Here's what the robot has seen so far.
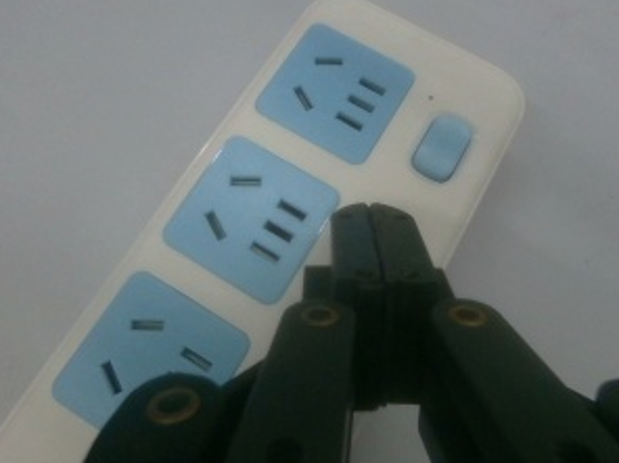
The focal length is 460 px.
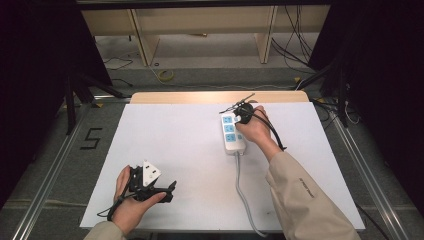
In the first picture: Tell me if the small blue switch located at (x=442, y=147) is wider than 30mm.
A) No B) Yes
A)
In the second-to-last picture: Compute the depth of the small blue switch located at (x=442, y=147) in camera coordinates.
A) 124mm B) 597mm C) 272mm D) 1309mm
A)
